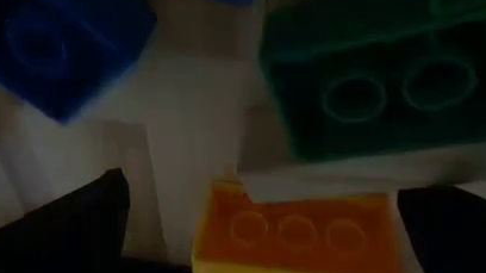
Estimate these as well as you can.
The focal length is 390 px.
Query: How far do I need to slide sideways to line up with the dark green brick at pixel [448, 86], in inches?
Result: right 1.2
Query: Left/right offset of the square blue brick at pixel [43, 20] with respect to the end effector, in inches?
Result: left 1.9
